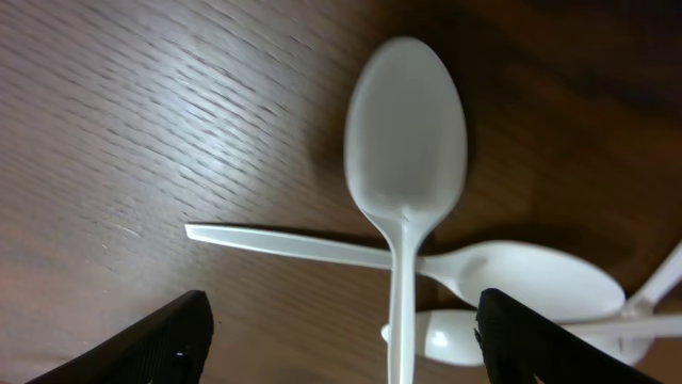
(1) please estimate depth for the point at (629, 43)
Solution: Looks like 9.4 cm.
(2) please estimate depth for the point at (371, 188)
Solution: Looks like 12.4 cm.
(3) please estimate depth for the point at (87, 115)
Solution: Looks like 12.3 cm.
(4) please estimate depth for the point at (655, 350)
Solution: Looks like 16.4 cm.
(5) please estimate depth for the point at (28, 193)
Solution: Looks like 14.6 cm.
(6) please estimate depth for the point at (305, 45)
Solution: Looks like 10.2 cm.
